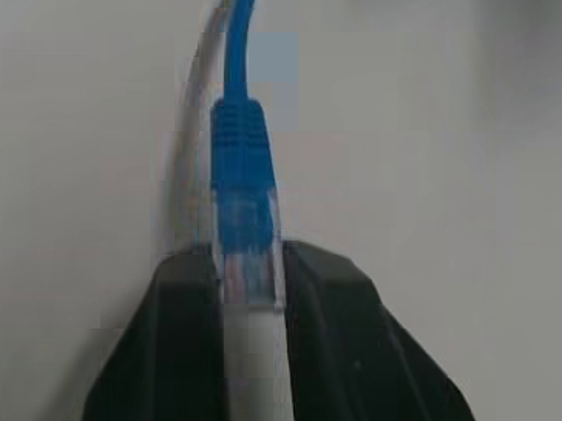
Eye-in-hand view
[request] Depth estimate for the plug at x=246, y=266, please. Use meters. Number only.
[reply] 0.094
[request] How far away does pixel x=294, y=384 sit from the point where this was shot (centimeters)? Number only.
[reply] 7.9
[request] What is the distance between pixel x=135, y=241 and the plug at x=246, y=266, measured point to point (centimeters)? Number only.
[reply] 3.3
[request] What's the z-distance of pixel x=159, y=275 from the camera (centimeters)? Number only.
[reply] 8.1
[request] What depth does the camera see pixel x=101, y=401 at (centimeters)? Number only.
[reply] 6.5
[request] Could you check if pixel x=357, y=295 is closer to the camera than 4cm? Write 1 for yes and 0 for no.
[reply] 0
